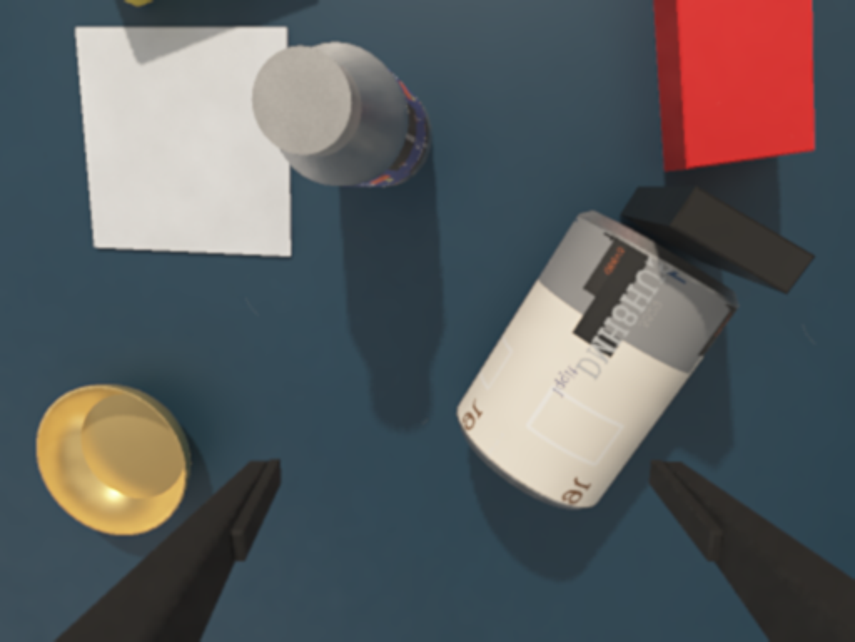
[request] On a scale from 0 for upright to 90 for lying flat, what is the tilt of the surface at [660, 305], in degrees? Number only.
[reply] 88
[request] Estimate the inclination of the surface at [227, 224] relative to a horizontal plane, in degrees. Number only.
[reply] 0
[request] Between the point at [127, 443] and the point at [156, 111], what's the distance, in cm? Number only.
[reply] 18
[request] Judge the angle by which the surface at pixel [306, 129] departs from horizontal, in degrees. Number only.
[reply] 0
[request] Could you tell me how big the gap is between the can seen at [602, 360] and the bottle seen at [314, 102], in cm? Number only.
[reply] 7
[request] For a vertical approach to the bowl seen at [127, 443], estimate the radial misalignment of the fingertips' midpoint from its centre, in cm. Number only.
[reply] 21
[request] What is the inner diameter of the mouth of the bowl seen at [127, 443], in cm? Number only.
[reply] 8
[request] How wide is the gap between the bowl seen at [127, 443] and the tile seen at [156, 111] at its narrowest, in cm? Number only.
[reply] 7
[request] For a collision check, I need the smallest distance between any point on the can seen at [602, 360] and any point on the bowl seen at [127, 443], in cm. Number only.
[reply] 15
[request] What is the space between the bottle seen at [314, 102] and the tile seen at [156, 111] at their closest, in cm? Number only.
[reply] 2
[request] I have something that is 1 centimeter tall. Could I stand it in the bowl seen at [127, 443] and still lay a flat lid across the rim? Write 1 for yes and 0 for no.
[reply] 1
